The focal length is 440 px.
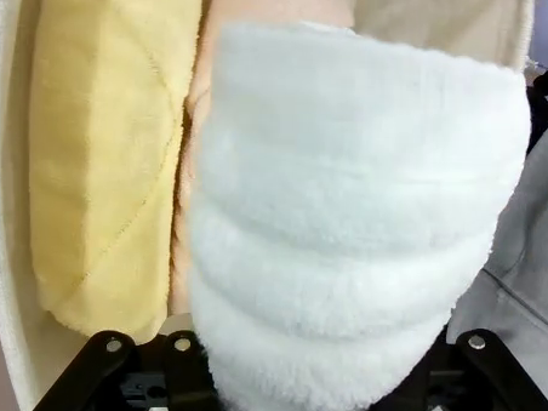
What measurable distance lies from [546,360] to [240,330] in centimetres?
40.2

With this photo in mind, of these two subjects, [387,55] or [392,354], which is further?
[392,354]

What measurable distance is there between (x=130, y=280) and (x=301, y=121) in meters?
0.17

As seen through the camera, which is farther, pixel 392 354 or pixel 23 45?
pixel 23 45

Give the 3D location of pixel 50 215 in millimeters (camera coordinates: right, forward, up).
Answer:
(-110, 198, -6)

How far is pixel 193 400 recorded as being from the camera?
8.9 centimetres

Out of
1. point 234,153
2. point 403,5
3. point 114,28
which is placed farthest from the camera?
point 403,5

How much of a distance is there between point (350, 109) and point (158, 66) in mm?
136

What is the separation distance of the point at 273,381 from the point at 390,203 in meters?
0.05

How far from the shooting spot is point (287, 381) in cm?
8.8

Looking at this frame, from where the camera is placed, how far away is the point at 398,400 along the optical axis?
0.09 metres

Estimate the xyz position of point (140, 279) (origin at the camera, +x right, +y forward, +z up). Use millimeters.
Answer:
(-70, 222, -39)

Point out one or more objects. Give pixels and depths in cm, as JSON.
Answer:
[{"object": "basket", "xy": [0, 124], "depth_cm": 10.9}, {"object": "white towel", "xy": [346, 246], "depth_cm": 7.9}, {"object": "yellow towel", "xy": [116, 113], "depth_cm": 18.0}]

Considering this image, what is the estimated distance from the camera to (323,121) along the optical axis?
2.84 inches

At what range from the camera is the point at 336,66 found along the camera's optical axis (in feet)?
0.22

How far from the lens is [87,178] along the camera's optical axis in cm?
18.7

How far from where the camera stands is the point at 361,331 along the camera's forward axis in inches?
3.27

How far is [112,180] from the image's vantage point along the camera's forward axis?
19.1 centimetres
